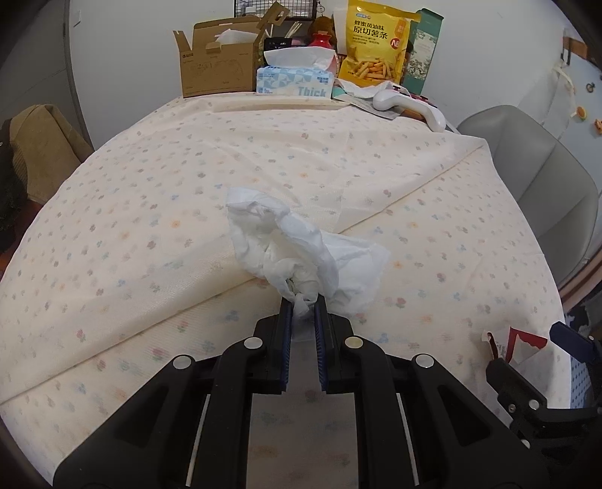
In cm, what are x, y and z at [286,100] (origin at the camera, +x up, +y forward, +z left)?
(23.4, 33.4, 2.3)

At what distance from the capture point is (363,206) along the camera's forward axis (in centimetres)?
17.8

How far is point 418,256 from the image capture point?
0.167m

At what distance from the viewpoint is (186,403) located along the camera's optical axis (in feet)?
0.161

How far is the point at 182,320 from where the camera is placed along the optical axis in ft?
0.396

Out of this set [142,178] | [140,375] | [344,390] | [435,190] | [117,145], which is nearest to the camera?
[344,390]

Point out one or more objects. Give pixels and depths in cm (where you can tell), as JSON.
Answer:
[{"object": "crumpled white tissue", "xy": [297, 248], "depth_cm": 10.3}, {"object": "yellow snack bag", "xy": [376, 41]}, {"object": "flowered tablecloth", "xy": [150, 188], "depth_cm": 19.2}, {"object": "blue tissue box", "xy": [295, 82], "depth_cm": 34.4}]

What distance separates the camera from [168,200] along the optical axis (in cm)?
18.2

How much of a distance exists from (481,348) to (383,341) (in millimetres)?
87

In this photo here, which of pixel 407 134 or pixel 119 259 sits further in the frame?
pixel 407 134

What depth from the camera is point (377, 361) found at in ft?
0.213

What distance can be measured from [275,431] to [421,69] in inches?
37.97

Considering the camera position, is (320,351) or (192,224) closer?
(320,351)

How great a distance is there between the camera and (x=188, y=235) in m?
0.160

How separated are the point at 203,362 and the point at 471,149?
1.610ft

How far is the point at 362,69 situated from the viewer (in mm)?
510

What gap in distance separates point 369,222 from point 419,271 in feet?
0.189

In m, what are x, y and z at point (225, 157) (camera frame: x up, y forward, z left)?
(0.090, 0.229, 0.081)
